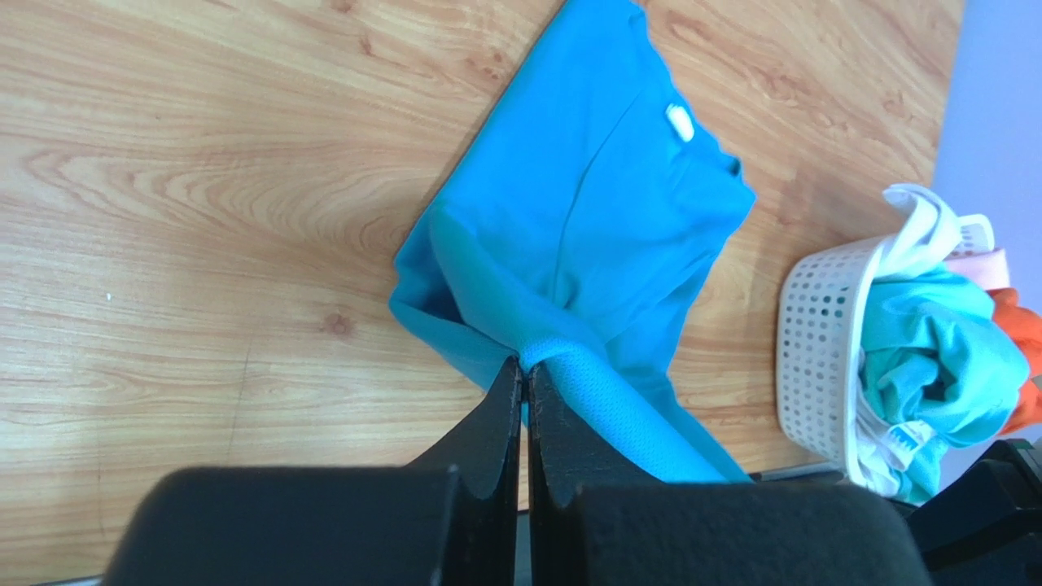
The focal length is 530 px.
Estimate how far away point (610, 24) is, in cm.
34.3
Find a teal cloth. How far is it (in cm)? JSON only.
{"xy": [946, 365], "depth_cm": 40.6}
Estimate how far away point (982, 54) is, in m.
0.69
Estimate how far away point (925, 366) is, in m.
0.41
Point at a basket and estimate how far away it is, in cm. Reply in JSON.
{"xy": [823, 298], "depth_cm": 46.2}
